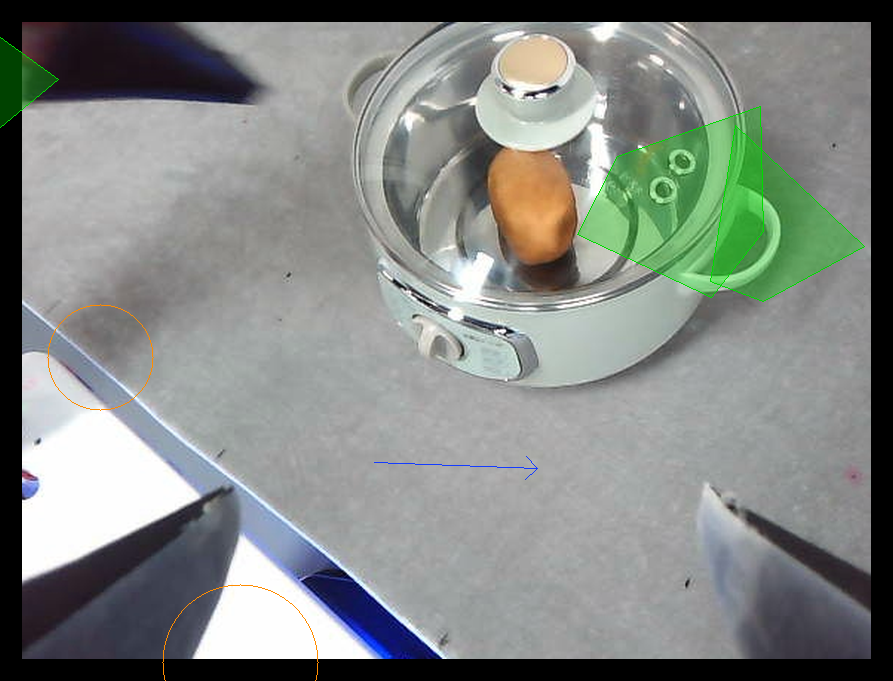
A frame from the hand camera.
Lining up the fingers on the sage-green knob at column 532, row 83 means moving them 2.7 cm right and 8.9 cm up.
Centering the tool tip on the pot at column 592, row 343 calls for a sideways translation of 6.9 cm right.
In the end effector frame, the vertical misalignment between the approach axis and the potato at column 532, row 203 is 1.9 cm up.
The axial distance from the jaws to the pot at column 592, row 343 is 28.0 cm.
